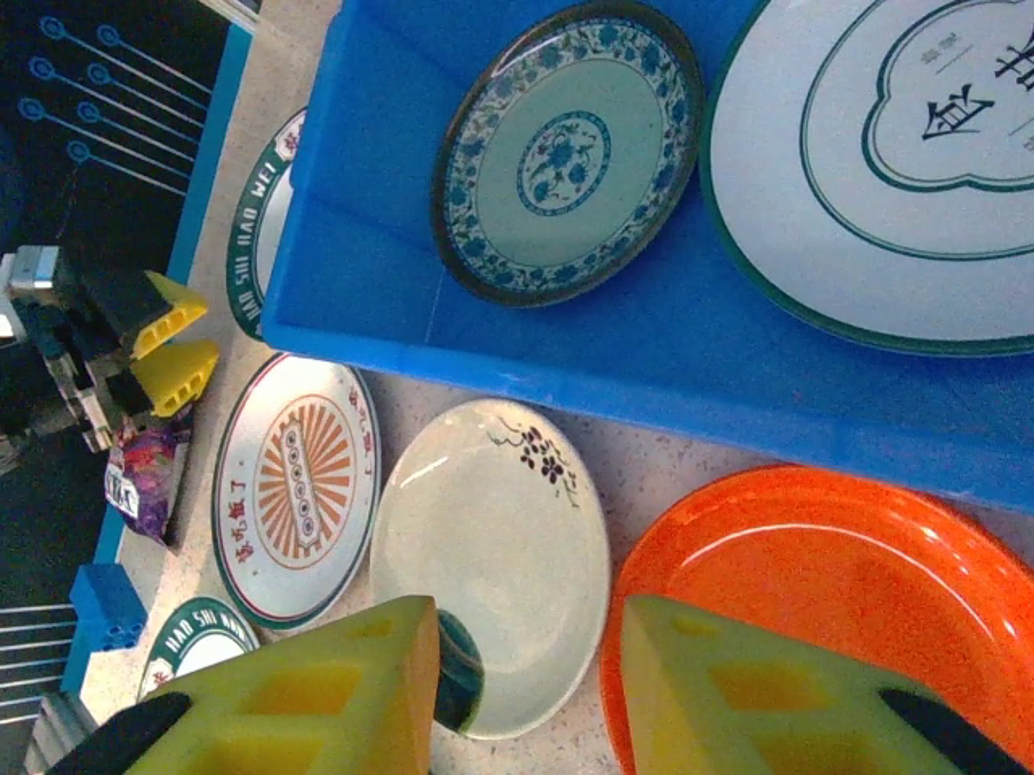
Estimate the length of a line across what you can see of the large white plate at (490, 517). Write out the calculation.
True span ≈ 14.5 cm
Edges: (426, 428), (566, 699)
Span in the image = sqrt((566 - 426)^2 + (699 - 428)^2) = 305 px
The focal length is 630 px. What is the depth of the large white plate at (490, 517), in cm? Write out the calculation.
Depth = focal length * true span / span in the image = 630 * 14.5 / 305 = 30.0 cm
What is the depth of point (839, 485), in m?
0.207
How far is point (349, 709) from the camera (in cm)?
6.1
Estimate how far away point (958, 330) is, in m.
0.188
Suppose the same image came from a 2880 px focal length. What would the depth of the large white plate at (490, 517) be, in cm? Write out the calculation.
Depth = focal length * true span / span in the image = 2880 * 14.5 / 305 = 136.9 cm
